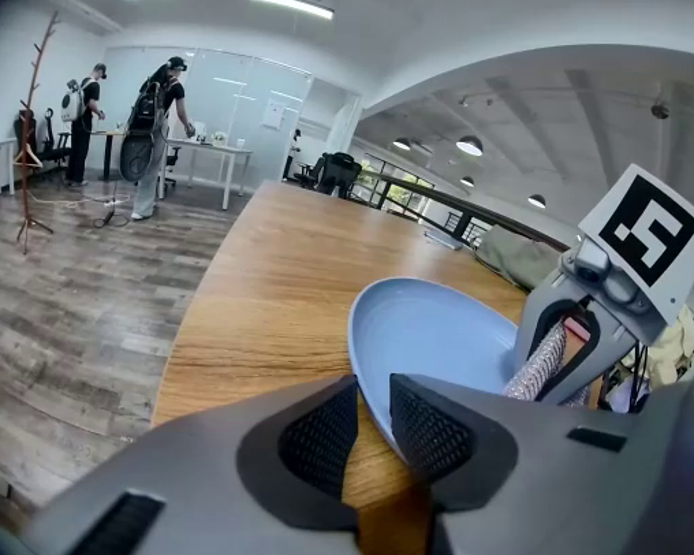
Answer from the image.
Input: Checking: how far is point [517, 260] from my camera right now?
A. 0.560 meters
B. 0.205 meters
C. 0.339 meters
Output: A.
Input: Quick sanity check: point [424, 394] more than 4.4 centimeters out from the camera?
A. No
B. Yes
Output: B.
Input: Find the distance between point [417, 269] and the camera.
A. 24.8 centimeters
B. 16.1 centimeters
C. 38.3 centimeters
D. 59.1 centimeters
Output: C.
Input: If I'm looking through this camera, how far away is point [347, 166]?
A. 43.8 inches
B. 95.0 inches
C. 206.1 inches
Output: B.
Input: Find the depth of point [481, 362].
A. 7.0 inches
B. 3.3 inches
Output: A.
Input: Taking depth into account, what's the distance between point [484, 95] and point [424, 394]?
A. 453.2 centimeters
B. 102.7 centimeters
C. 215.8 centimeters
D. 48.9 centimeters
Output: A.
